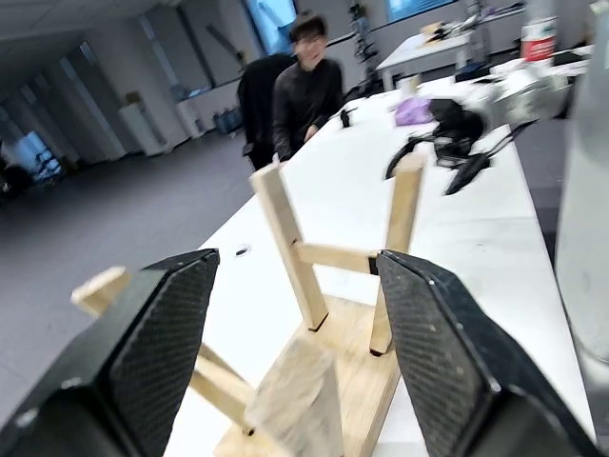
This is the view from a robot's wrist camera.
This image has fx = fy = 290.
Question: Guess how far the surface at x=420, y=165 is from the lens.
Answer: 21.5 cm from the camera.

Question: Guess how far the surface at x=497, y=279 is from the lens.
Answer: 39.4 cm from the camera.

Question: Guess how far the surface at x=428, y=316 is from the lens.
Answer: 6.6 cm from the camera.

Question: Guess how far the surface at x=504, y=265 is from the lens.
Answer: 40.7 cm from the camera.

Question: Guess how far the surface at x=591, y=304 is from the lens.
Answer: 24.4 cm from the camera.

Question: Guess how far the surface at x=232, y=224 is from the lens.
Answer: 77.1 cm from the camera.

